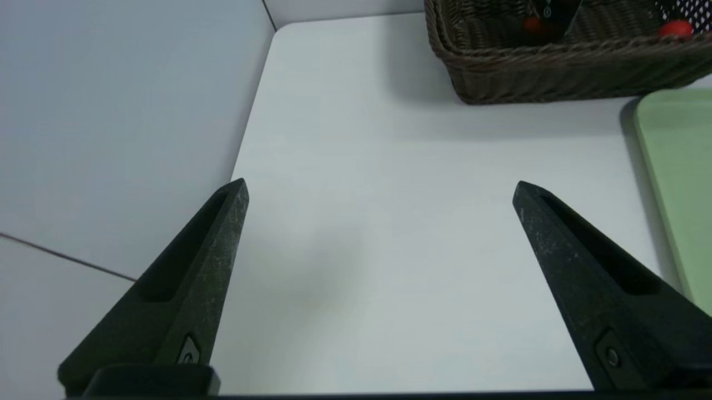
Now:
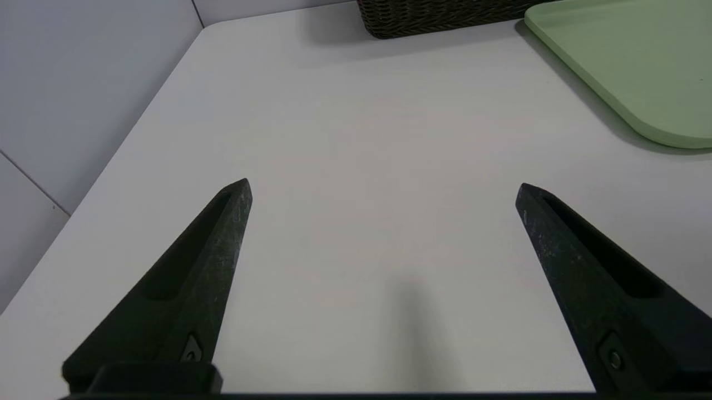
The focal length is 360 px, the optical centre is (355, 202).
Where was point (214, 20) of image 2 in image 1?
[287, 21]
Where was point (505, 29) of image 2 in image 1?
[608, 112]
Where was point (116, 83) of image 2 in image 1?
[209, 155]
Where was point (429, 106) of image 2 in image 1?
[503, 240]
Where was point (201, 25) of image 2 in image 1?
[273, 28]
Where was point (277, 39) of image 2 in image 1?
[356, 74]
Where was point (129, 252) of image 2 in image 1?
[246, 362]
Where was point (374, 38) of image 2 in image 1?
[461, 101]
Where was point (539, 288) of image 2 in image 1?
out of view
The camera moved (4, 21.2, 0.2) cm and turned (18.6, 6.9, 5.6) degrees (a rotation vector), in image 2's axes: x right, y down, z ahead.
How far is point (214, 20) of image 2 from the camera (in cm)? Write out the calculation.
Same point in image 1: (287, 21)
Lens distortion: small
Without the rotation = (287, 21) rotated by (-18.6, -6.9, -5.6) degrees = (239, 156)
Parallax in y = 156 − 20 = 136 px
Pixels from centre = 156 − 202 = -46 px
Depth = (focal length × move down − pixels from centre × move ahead) ÷ parallax = (360 × 21.2 − (-46) × 0.2) ÷ 136 = (7632 − (-9.2)) ÷ 136 = 7641.2 ÷ 136 = 56.2 cm
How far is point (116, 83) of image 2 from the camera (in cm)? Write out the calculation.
Same point in image 1: (209, 155)
Lens distortion: small
Without the rotation = (209, 155) rotated by (-18.6, -6.9, -5.6) degrees = (154, 292)
Parallax in y = 292 − 83 = 209 px
Pixels from centre = 292 − 202 = 90 px
Depth = (focal length × move down − pixels from centre × move ahead) ÷ parallax = (360 × 21.2 − 90 × 0.2) ÷ 209 = (7632 − 18) ÷ 209 = 7614 ÷ 209 = 36.4 cm
